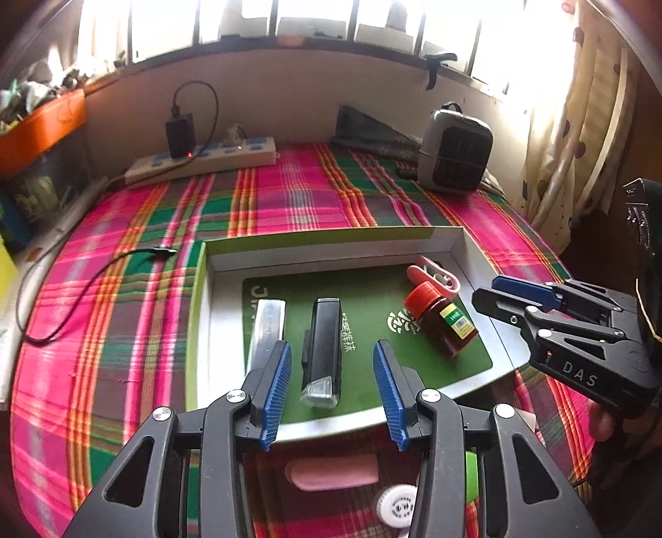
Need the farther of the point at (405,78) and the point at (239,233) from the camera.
the point at (405,78)

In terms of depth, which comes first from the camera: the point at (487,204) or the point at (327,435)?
the point at (327,435)

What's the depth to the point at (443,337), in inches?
roughly 6.5 inches

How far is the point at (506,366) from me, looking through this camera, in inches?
roughly 6.7 inches

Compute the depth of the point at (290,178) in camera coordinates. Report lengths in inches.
roughly 13.0 inches

